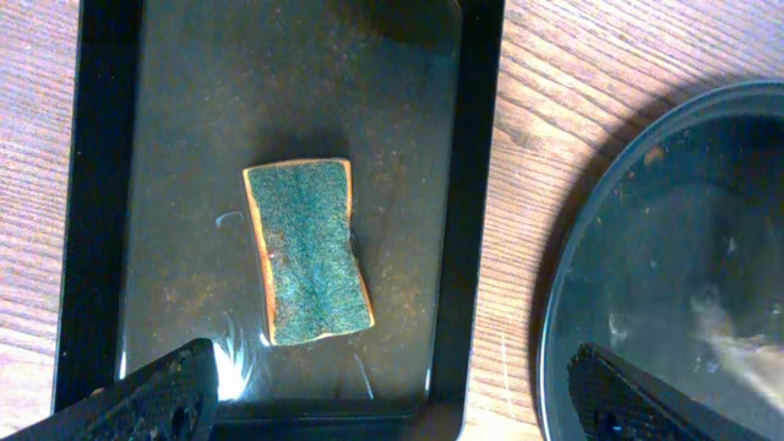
<question>Before grasping the small rectangular black tray seen at 105,184, does the gripper need to go left?</question>
<answer>yes</answer>
<question>Is the round tray seen at 663,245 further left than the gripper is?</question>
<answer>no</answer>
<question>would 28 cm of forward travel leave the gripper short of the round tray seen at 663,245</question>
<answer>no</answer>
